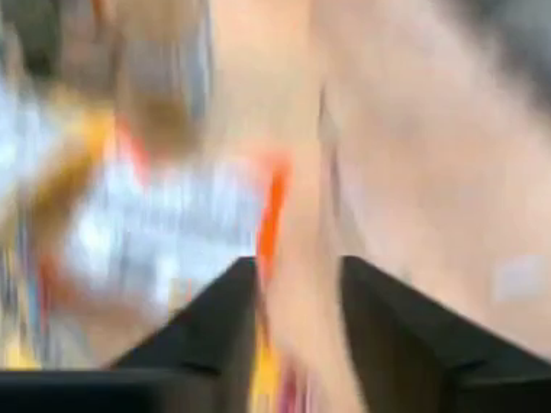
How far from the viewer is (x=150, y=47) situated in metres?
0.302

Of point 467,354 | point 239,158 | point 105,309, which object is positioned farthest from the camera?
point 239,158

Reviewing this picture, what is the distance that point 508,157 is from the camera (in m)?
0.354

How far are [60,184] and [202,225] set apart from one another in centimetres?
9.7

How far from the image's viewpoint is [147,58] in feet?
1.020

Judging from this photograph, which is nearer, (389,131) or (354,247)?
(354,247)

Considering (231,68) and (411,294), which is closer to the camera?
(411,294)

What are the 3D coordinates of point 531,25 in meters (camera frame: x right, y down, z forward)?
(0.244, -0.174, 0.456)

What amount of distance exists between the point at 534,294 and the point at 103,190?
26.4 cm

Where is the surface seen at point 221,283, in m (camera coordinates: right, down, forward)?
(-0.010, 0.015, 0.089)

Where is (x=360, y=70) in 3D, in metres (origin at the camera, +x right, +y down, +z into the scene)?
(0.071, -0.116, 0.401)

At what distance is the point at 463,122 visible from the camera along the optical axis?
37.2 cm

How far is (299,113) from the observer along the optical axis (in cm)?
37.0

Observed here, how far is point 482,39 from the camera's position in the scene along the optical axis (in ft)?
1.418

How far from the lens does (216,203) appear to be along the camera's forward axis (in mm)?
270

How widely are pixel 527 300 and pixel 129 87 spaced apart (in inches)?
11.94

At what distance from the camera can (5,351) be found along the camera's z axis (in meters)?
0.255

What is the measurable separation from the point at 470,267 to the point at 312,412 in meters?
0.135

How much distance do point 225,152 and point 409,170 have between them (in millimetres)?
134

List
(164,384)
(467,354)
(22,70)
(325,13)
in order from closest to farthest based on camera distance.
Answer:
1. (164,384)
2. (467,354)
3. (22,70)
4. (325,13)

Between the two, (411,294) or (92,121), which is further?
(92,121)

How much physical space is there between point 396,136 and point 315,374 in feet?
0.620

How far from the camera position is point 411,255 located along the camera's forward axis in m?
0.304
